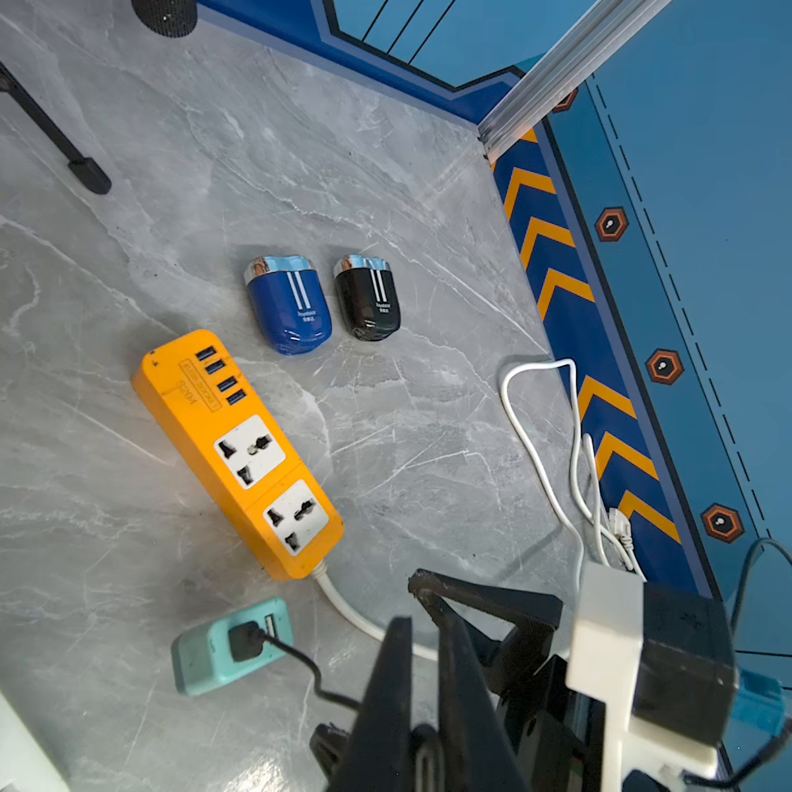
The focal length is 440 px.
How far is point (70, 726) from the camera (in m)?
0.22
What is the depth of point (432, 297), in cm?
48.8
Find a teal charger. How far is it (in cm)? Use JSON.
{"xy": [211, 655], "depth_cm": 21.0}
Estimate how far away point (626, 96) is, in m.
0.59
